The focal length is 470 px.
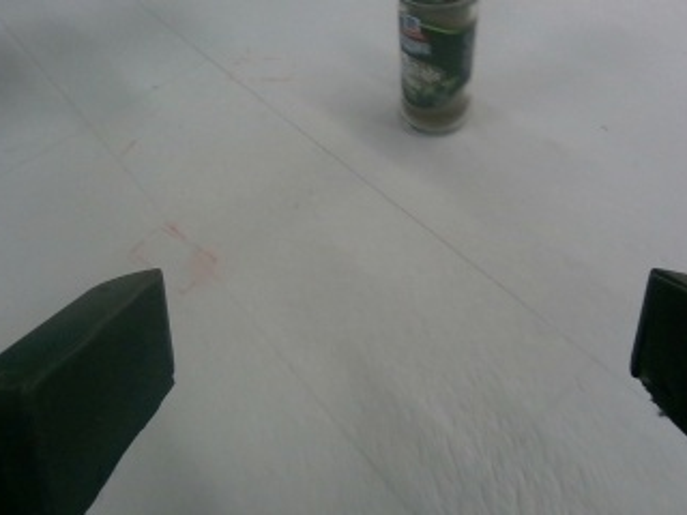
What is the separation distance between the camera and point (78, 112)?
1.026ft

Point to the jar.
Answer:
(439, 67)

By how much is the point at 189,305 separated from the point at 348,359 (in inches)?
3.20

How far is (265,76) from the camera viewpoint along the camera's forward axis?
1.016ft

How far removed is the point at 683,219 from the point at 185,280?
0.238 m

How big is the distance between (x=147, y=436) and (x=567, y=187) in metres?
0.223

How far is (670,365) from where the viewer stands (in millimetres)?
79

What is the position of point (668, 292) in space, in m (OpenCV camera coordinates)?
(0.057, 0.006, 0.079)

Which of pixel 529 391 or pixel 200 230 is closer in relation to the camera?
pixel 529 391

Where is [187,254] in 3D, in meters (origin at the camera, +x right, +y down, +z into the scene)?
(-0.079, -0.002, 0.238)

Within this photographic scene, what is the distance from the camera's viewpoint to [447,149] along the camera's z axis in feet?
0.834

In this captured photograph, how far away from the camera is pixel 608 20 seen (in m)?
0.297

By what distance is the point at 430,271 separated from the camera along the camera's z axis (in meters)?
0.214

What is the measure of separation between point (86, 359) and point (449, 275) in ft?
0.557

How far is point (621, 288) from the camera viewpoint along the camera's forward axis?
197mm

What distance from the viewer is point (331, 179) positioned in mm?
253

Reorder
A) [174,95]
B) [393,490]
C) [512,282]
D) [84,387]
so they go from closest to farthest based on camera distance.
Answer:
[84,387], [393,490], [512,282], [174,95]

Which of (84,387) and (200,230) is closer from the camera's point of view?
(84,387)
